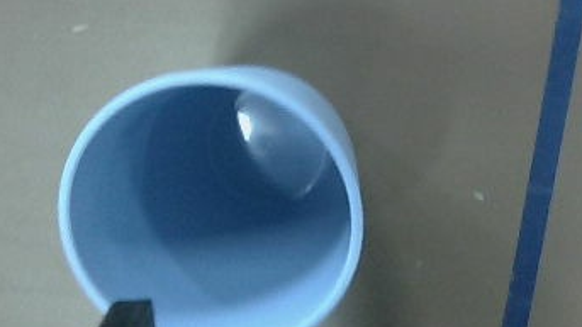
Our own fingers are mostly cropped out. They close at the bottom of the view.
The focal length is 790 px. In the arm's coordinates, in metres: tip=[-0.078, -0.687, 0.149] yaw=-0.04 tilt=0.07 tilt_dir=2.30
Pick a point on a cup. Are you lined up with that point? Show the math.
Cup: at (211, 187)
Where the gripper would land: (392, 171)
Offset right in the image ≈ -0.068 m
Offset up in the image ≈ -0.004 m
Image right, in the arm's axes = (cos(yaw), sin(yaw)) = (cos(-0.04), sin(-0.04)) = (0.999, -0.040)
Image up, in the arm's axes = (-sin(yaw), cos(yaw)) = (0.040, 0.999)
Move = offset right * image right + offset up * image up = -0.068 * (0.999, -0.040) + (-0.004) * (0.040, 0.999) = (-0.068, -0.001) m
Goal = tip + move = (-0.078, -0.687) + (-0.068, -0.001) = (-0.146, -0.688) m
Length of the move = sqrt((-0.068)^2 + (-0.001)^2) = 0.068 m
Lined up (within 0.02 m)? 0.068 >= 0.02, so no
